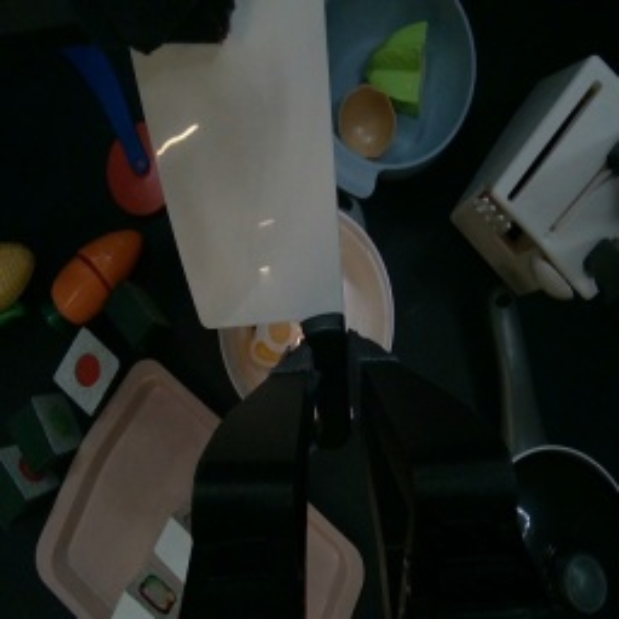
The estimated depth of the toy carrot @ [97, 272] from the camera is 0.286 metres.
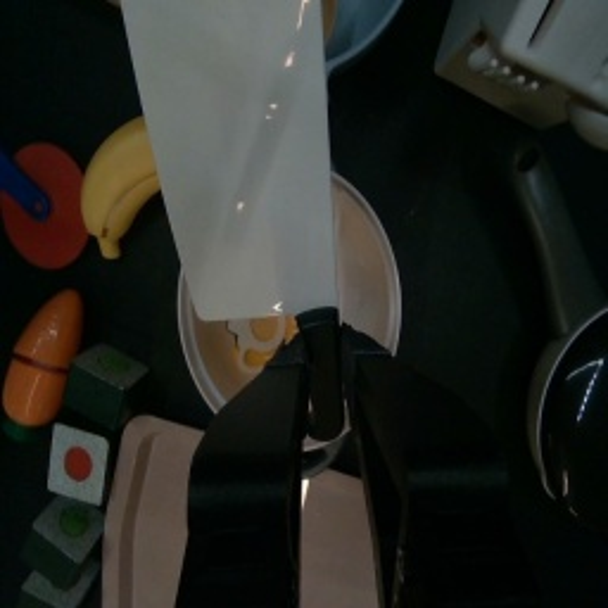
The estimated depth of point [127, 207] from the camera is 0.217 metres.
